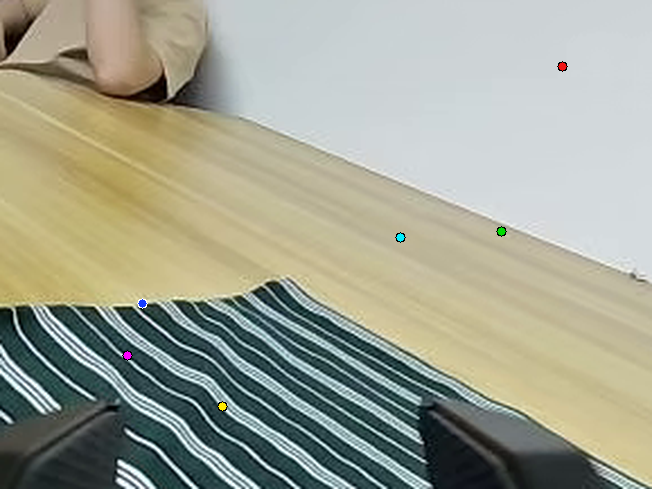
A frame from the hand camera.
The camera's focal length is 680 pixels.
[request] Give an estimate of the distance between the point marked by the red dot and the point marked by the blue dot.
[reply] 59.4 cm
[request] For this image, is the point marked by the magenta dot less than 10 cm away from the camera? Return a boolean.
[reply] False
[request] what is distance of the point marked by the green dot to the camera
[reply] 75.4 cm
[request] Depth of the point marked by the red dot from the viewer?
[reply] 78.3 cm
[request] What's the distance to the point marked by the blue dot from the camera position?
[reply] 34.6 cm
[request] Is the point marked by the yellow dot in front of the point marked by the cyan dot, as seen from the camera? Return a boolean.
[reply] True
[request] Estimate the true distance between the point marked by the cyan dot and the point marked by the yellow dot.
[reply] 36.2 cm
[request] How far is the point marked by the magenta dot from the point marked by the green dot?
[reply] 54.3 cm
